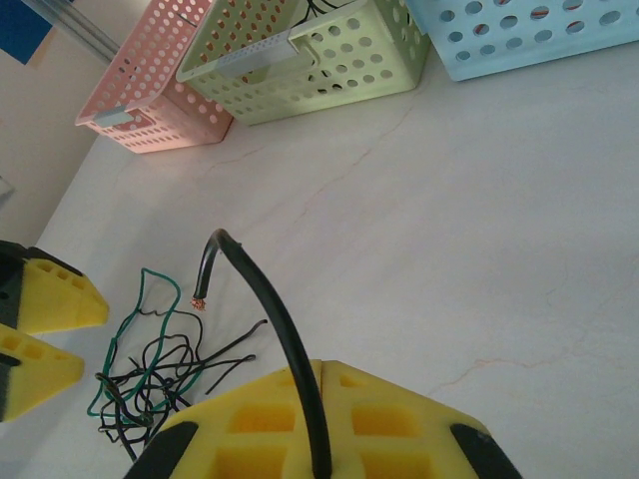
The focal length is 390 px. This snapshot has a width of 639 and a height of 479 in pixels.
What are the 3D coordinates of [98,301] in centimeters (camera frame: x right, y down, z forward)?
(-15.8, 4.5, 28.1)

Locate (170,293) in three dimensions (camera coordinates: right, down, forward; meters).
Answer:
(-0.132, 0.049, 0.351)

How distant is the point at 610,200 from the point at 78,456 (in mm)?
415

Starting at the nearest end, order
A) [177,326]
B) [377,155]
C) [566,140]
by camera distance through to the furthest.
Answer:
[566,140], [377,155], [177,326]

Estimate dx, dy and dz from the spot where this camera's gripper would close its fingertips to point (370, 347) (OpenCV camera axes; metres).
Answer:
(0.028, 0.026, 0.123)

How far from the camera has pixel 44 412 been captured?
0.385 metres

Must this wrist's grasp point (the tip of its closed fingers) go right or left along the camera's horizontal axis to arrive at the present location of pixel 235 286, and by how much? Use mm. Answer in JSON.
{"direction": "left", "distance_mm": 65}

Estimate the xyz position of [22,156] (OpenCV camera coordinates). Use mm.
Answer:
(-528, -149, 695)

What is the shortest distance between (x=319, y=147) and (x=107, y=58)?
27.56 inches

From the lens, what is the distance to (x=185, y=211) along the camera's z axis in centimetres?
40.1

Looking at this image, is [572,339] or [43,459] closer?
[572,339]

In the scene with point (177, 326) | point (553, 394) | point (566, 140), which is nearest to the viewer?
point (553, 394)

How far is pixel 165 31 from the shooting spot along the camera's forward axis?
1.834 feet

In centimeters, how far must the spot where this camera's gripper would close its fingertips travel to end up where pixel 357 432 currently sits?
2.2

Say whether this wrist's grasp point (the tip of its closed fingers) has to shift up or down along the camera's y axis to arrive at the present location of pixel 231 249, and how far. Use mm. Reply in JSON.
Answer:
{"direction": "up", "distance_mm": 32}

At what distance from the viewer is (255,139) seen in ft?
1.260

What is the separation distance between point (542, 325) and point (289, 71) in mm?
241

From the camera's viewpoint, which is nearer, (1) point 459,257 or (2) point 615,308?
(2) point 615,308

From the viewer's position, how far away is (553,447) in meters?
0.154

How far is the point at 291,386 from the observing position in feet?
0.250

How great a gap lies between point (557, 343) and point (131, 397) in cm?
29.5

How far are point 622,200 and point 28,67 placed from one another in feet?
2.925

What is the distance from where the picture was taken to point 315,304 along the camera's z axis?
0.830ft

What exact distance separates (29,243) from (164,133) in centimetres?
46.2

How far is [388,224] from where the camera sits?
24.8 centimetres

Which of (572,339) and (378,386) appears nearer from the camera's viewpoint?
(378,386)

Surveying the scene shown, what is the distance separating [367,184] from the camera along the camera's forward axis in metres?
0.273
